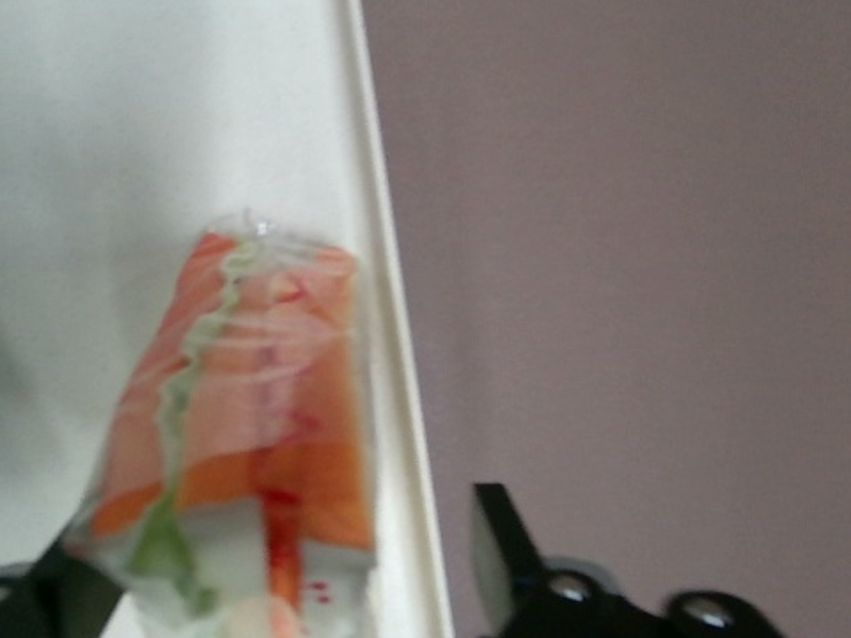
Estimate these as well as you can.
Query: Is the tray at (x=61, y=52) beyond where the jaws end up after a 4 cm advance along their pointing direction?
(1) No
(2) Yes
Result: (2) Yes
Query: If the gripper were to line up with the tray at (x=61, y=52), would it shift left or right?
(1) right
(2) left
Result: (2) left
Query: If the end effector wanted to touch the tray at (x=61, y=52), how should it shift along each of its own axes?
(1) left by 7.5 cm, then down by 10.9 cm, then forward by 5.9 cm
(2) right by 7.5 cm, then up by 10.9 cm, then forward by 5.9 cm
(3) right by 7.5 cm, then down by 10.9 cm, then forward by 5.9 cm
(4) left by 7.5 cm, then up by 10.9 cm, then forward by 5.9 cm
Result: (4) left by 7.5 cm, then up by 10.9 cm, then forward by 5.9 cm
